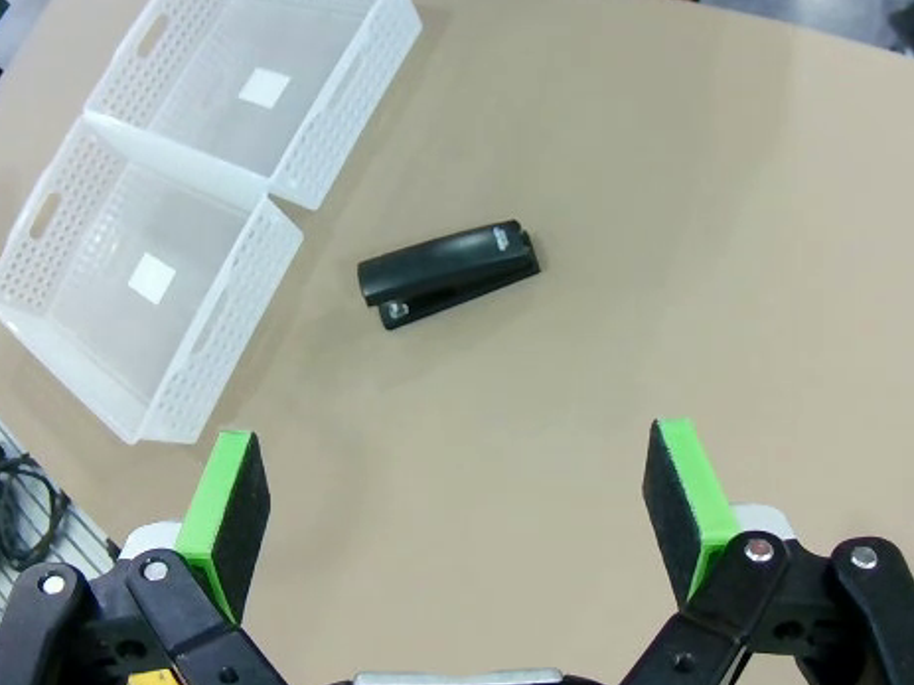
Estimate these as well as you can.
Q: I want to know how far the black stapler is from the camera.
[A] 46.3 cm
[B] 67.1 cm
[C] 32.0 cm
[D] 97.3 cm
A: A
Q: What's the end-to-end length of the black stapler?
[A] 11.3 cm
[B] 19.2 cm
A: A
